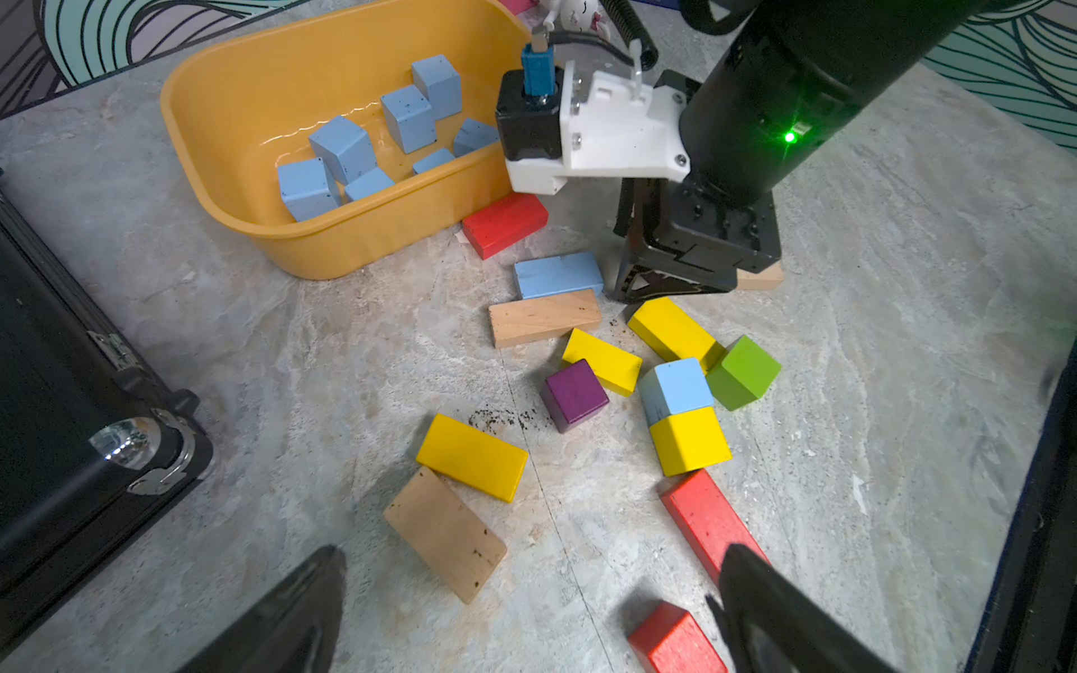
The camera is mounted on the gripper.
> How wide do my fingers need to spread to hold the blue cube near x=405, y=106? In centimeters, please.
3.7
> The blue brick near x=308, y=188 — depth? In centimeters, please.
25.6
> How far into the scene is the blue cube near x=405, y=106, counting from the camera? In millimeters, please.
293
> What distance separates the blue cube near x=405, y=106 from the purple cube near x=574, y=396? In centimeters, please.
24.7
